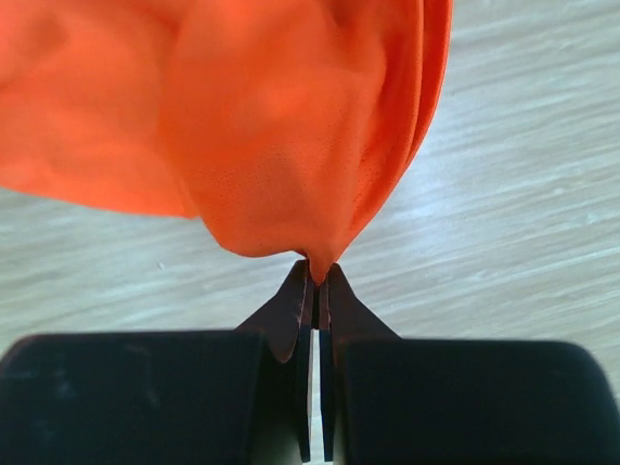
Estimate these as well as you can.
[request] I want to know how far point (512, 103) is from the camera. Report lengths in cm. Roughly is fine. Write numbers in words.
[reply] Twenty centimetres
[request] how far apart point (512, 103) and point (10, 61)
Report lengths in cm. Roughly is fine. Write numbers in words.
[reply] Twenty-two centimetres
[request] Point (599, 275) vs point (10, 61): is the first one farther from the camera?
[reply] Yep
[request] how far is point (599, 275) from point (565, 218) in real life
Report lengths in cm. Roughly is fine. Write numbers in words.
[reply] Five centimetres
[request] What depth would a depth sensor at the camera report for point (565, 218), in cm? Roughly is fine. Write numbers in words.
[reply] Twenty-two centimetres
[request] Measured from the camera, is point (526, 261) farther than point (563, 9)?
[reply] Yep
[request] How far into the scene is point (223, 23), counting from the camera, in cm? Roughly is fine. Write numbers in words.
[reply] Eighteen centimetres
